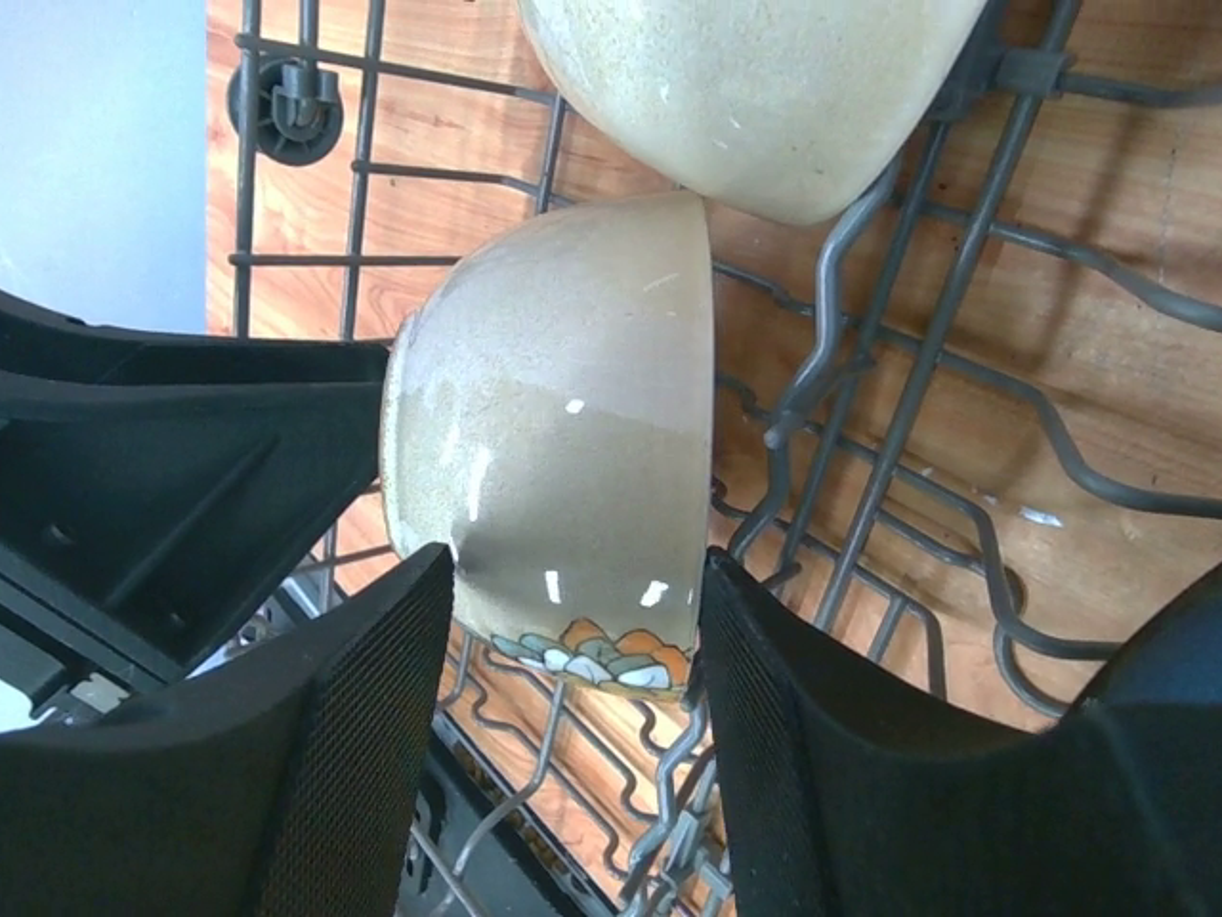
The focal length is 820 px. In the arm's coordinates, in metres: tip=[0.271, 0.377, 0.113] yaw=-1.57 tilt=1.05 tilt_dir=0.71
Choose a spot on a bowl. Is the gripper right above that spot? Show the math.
Bowl: pixel (548, 392)
Going straight down, the gripper lands at: (572, 561)
Gap right in the image: about -0.001 m
Gap up in the image: about 0.031 m
Image right, in the arm's axes = (cos(yaw), sin(yaw)) = (cos(-1.57), sin(-1.57)) = (0.001, -1.000)
Image up, in the arm's axes = (-sin(yaw), cos(yaw)) = (1.000, 0.001)
Move = gap right * image right + gap up * image up = -0.001 * (0.001, -1.000) + 0.031 * (1.000, 0.001) = (0.031, 0.001) m
New position = tip + move = (0.271, 0.377) + (0.031, 0.001) = (0.302, 0.378) m
Length of the move = sqrt(0.031^2 + 0.001^2) = 0.031 m
Lined up (within 0.02 m)? 0.031 >= 0.02, so no
